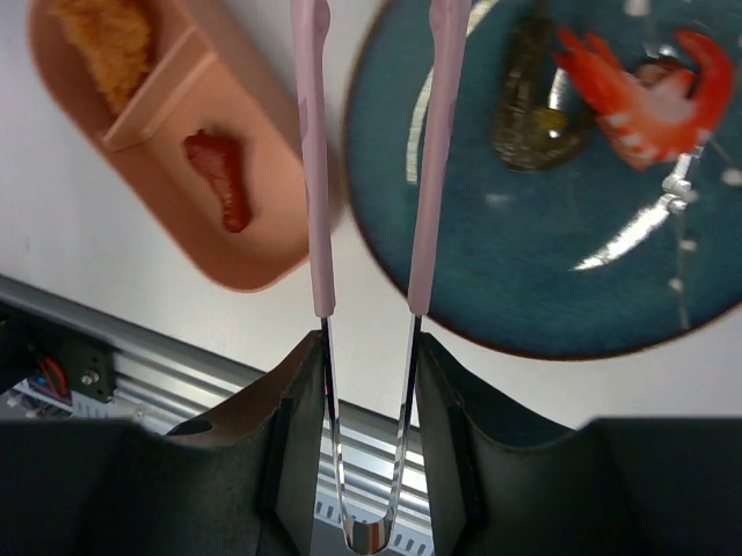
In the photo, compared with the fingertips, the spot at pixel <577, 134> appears higher.
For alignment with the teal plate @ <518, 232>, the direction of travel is right.
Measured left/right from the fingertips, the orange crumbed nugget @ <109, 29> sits 13.6 centimeters left.
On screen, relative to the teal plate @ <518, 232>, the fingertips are lower.
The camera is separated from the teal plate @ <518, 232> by 24.5 centimeters.
